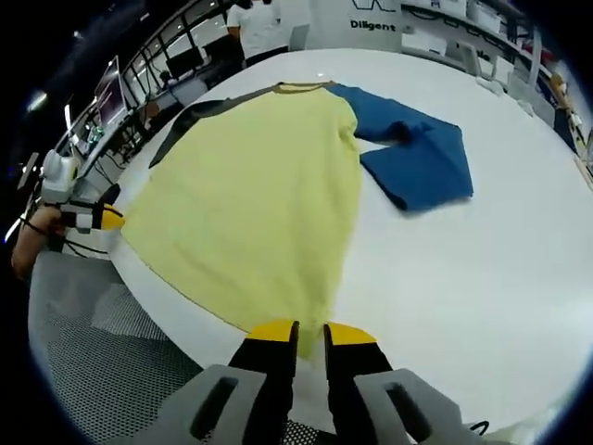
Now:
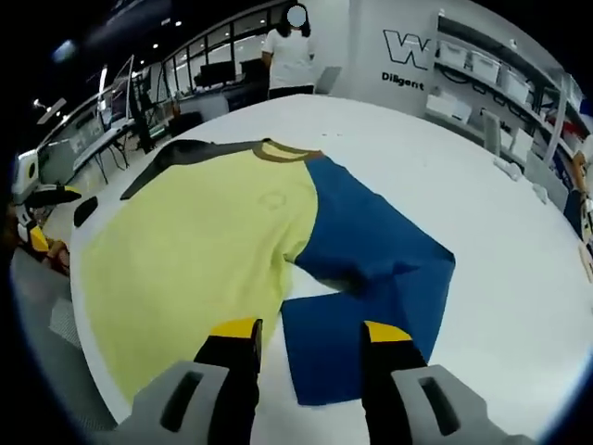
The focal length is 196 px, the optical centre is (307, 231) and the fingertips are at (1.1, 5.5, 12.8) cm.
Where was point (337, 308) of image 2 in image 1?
[398, 153]
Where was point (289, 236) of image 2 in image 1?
[342, 123]
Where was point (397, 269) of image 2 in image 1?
[424, 127]
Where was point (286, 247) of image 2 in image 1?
[345, 127]
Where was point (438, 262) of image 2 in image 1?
[448, 127]
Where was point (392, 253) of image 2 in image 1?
[417, 119]
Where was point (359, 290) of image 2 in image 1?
[407, 142]
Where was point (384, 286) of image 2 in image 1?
[420, 139]
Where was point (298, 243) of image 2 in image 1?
[352, 124]
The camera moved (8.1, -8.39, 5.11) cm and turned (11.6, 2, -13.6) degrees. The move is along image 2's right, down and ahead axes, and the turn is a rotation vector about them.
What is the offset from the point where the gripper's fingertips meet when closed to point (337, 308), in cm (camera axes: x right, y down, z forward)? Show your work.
In image 1: (398, 153)
Lens distortion: too large to triangulate
Estimated depth ≈ 14.9 cm
Right of the camera ≈ 2.5 cm
Down from the camera ≈ 6.2 cm
From the fingertips = (right, down, depth) - fingertips = (2.5, 6.2, 14.9) - (1.1, 5.5, 12.8) = (1.4, 0.7, 2.1) cm
Would closing now pinch that exact spot? no
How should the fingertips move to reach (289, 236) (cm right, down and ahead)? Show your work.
In image 1: (342, 123)
Lens distortion: too large to triangulate
Estimated depth ≈ 19.3 cm
Right of the camera = (x - centre x) · depth / focal length = (289 - 307) · 19.3 / 196 = -1.8 cm
Down from the camera = (y - centre y) · depth / focal length = (236 - 231) · 19.3 / 196 = 0.5 cm
From the fingertips = (right, down, depth) - fingertips = (-1.8, 0.5, 19.3) - (1.1, 5.5, 12.8) = (-2.9, -5.0, 6.5) cm
Would closing now pinch that exact spot? no
